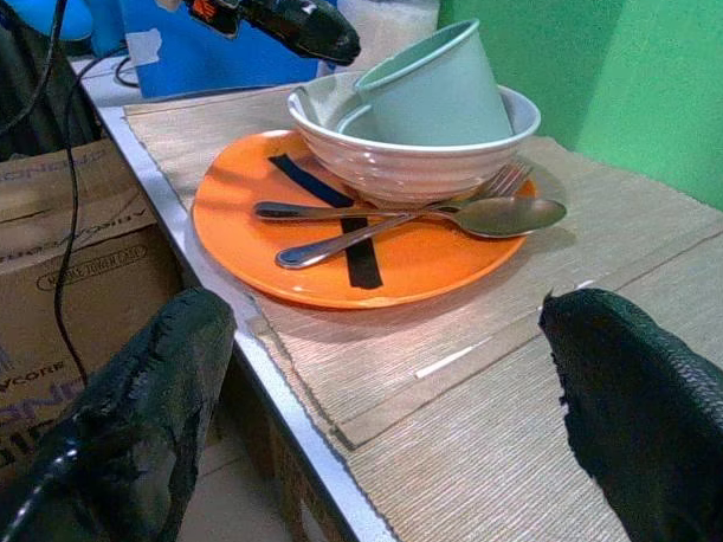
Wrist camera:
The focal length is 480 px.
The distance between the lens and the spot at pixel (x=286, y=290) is 23.8 cm.
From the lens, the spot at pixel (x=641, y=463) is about 6.9 cm away.
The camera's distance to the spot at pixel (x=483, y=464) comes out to 18.7 cm.
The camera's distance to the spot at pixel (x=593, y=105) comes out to 40.0 cm.
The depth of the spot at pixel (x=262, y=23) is 26.3 cm.
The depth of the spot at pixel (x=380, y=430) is 19.8 cm.
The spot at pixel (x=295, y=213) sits 30.1 cm from the camera.
